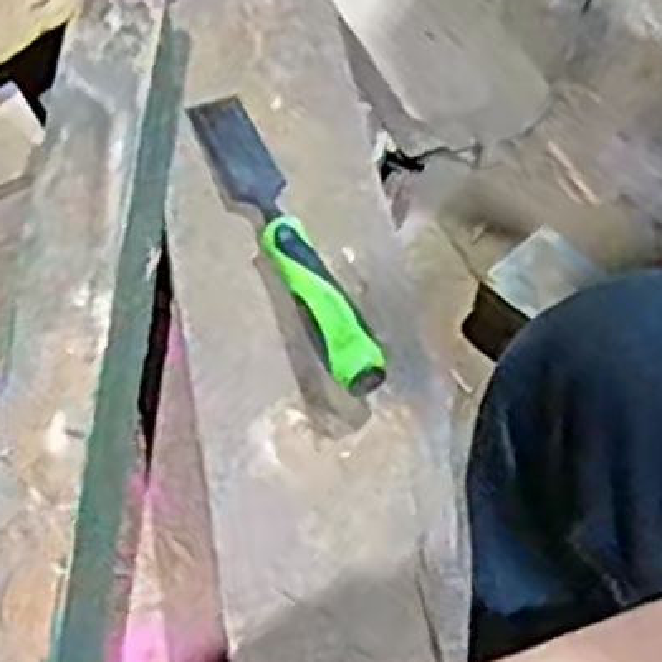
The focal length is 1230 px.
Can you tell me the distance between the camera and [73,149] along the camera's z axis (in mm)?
704

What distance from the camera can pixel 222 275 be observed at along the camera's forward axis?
771 mm

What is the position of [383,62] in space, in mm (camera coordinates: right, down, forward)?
(39, -201, 925)

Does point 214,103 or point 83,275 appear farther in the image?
point 214,103

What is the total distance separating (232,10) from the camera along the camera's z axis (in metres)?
0.91

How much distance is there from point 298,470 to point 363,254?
0.537ft

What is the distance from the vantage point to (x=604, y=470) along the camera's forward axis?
0.39m

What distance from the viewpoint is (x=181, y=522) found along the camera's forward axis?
77.4 cm

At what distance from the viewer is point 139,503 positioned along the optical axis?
0.78 m

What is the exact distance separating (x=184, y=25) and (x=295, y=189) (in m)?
0.17

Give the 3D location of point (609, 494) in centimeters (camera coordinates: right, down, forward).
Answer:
(8.8, 5.2, 39.2)

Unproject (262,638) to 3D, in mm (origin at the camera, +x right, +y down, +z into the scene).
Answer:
(-36, 162, 649)

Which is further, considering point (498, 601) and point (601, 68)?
point (601, 68)

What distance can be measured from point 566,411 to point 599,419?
1.1cm

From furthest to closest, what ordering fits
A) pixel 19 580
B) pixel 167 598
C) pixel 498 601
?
pixel 167 598 > pixel 19 580 > pixel 498 601

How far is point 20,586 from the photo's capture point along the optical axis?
57.0 centimetres

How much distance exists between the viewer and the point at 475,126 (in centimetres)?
94.4

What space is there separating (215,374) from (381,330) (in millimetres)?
106

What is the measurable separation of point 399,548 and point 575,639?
32.3 centimetres

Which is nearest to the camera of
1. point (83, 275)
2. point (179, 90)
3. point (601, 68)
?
point (83, 275)

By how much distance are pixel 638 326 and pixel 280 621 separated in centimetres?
32.1

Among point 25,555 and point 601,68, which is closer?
point 25,555

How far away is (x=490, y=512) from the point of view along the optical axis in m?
0.44
